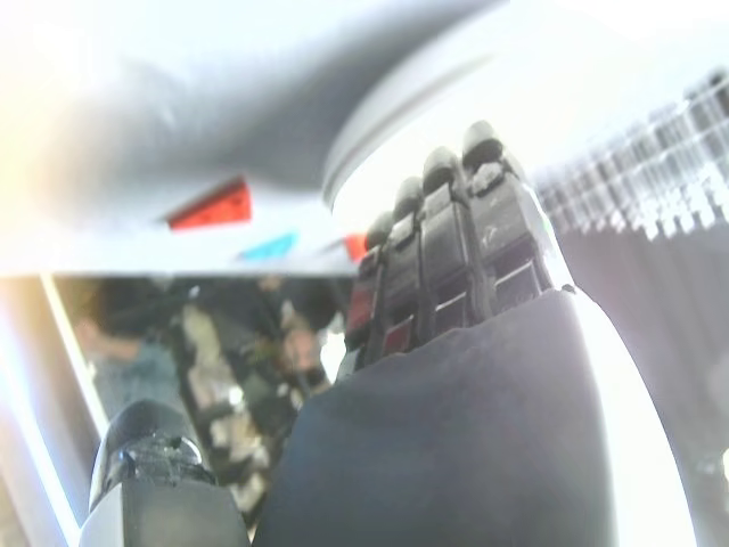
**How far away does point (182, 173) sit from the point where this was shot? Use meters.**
0.183 metres

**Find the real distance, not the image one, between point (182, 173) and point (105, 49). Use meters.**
0.082 metres

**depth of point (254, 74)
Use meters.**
0.138 metres

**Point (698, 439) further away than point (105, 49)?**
yes

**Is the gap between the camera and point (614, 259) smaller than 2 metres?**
yes

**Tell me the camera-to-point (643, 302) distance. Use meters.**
0.848 metres

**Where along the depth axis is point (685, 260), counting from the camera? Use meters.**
0.793 metres

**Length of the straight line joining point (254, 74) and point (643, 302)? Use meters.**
0.951 metres

